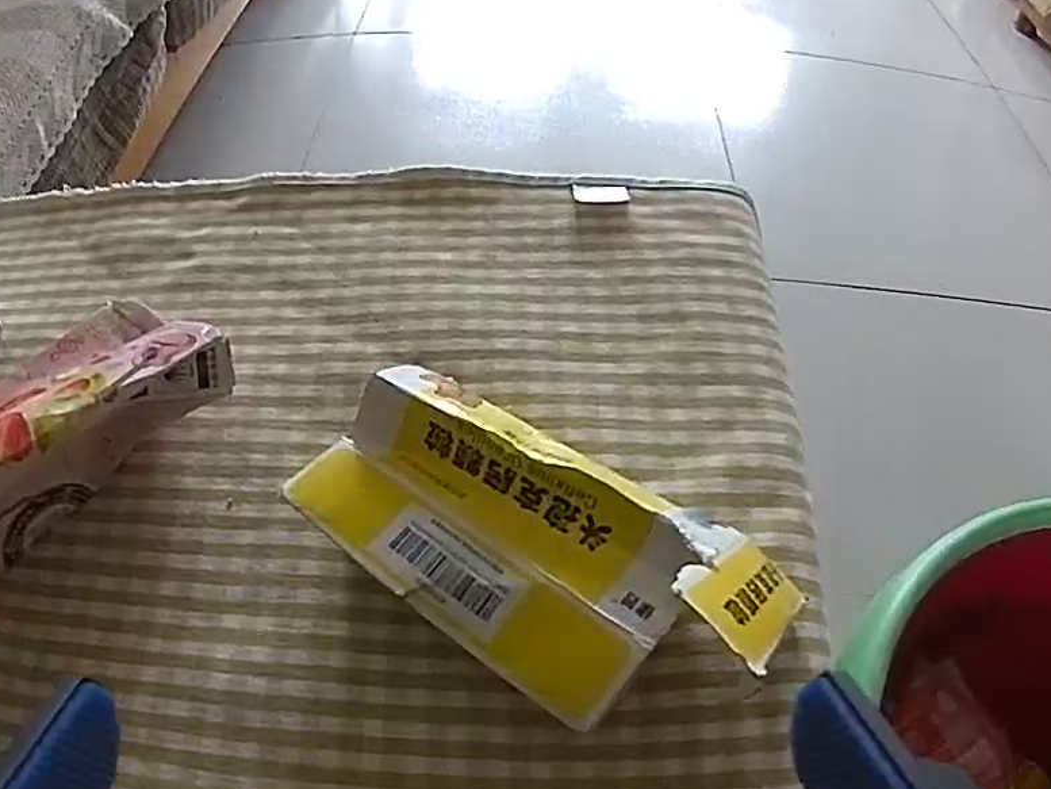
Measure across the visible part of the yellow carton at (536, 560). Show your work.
True span ~ 6.4 cm
Edge pixels: (470, 652), (605, 467)
Span in the image = sqrt((605 - 470)**2 + (652 - 467)**2) = 229 px
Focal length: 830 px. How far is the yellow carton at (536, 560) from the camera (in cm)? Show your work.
Distance from the camera = focal length * true span / span in the image = 830 * 6.4 / 229 = 23.2 cm
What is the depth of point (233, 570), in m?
0.265
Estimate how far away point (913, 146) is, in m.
1.112
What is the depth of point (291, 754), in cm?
22.9
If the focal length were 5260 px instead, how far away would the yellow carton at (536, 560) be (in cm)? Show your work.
Distance from the camera = focal length * true span / span in the image = 5260 * 6.4 / 229 = 147.0 cm
